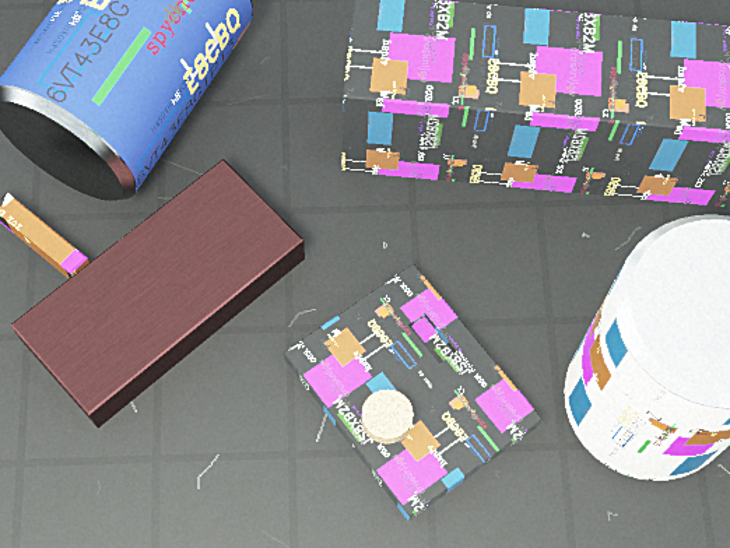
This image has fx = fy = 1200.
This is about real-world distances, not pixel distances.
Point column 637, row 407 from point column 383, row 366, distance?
5in

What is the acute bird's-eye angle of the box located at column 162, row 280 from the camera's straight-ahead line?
44°

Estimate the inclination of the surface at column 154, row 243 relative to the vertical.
90°

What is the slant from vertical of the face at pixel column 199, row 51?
23°

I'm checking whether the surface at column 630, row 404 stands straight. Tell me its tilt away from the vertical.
0°

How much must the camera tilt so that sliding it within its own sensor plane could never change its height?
24°

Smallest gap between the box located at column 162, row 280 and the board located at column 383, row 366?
1in

